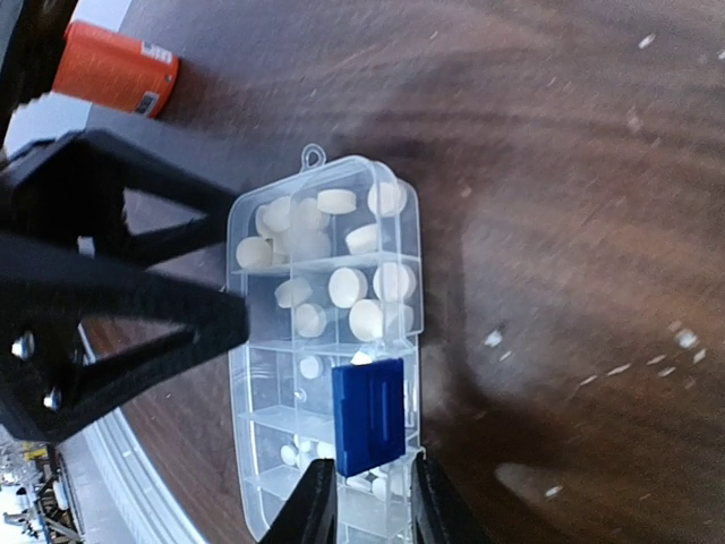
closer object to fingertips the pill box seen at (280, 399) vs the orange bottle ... the pill box
